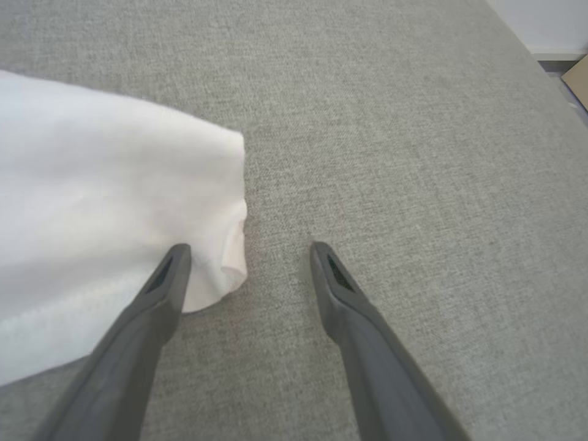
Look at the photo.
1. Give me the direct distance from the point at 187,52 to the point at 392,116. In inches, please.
Around 3.9 in
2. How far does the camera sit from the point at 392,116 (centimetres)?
Around 14.9 cm
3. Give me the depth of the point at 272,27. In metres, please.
Around 0.155 m
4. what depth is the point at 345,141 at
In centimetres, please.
Around 13.5 cm
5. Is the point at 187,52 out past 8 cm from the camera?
Yes
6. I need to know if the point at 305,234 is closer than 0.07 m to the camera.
No
